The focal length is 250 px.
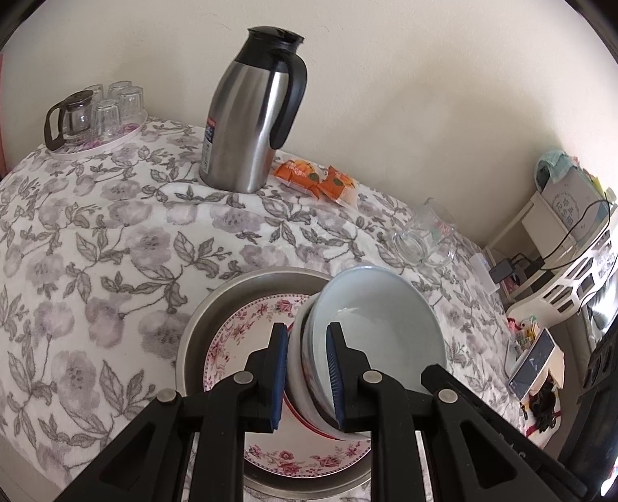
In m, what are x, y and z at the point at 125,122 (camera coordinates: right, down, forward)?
(-0.393, -0.288, 0.378)

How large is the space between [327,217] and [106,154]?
1.506 feet

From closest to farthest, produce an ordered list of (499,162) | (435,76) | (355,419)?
(355,419) → (435,76) → (499,162)

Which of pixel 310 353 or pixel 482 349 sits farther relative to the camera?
pixel 482 349

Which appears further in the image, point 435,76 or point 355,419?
point 435,76

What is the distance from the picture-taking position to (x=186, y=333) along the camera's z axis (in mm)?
185

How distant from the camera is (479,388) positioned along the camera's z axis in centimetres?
32.2

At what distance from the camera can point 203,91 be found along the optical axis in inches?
18.24

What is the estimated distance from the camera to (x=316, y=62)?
42.0cm

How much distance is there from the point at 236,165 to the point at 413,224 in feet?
1.049

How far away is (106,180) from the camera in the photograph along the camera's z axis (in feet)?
1.025

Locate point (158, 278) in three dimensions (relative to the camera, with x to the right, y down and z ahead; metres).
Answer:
(-0.179, 0.030, 0.259)

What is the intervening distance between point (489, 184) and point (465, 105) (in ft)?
0.824

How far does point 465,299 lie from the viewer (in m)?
0.463

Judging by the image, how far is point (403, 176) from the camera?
60.1 centimetres

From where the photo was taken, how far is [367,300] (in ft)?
0.526

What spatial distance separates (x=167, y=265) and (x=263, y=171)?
21.9 centimetres

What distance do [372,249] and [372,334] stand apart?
283mm

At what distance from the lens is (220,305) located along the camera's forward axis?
218 mm

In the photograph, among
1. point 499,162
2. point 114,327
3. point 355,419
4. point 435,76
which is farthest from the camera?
point 499,162

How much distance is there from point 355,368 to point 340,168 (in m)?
0.582

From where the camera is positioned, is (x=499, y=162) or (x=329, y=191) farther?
(x=499, y=162)

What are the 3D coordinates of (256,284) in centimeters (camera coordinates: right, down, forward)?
(-5.4, 3.4, 25.0)
